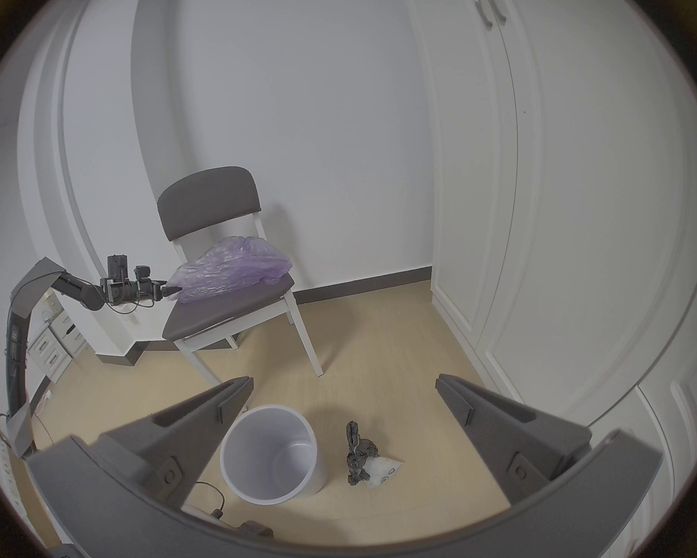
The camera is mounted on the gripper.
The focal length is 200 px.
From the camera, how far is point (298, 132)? Approx. 726 millimetres.
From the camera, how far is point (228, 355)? Approx. 859 millimetres.
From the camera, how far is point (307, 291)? Approx. 1110 millimetres.
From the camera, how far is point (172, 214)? Approx. 550 millimetres.
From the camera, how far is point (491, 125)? Approx. 328 millimetres.
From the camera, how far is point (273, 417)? Approx. 420 millimetres.
